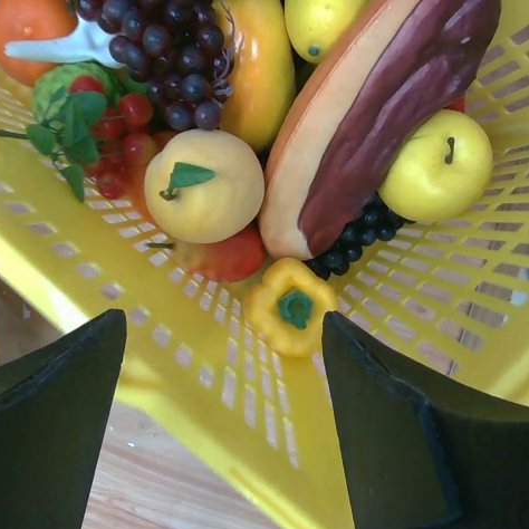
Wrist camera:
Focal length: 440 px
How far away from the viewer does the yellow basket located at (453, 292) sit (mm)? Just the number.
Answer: 261
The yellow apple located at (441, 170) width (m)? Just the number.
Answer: 0.066
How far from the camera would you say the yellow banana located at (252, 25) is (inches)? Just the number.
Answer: 11.4
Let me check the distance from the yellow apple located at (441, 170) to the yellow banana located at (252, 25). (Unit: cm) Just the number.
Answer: 16.1
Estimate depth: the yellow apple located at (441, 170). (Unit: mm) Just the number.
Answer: 295
